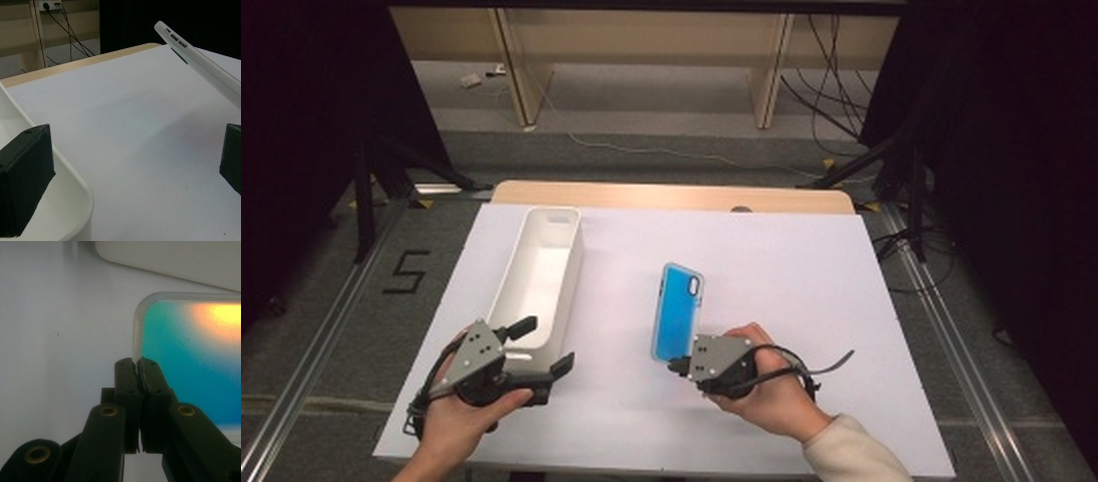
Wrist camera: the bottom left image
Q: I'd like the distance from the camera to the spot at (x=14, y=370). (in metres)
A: 0.164m
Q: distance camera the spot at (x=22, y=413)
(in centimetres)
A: 15.3cm
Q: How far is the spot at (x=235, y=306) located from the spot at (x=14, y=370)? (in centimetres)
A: 15.1cm
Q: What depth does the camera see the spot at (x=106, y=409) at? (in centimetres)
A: 7.3cm
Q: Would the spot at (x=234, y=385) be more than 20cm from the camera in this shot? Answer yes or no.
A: No
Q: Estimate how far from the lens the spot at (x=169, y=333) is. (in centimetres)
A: 11.7cm
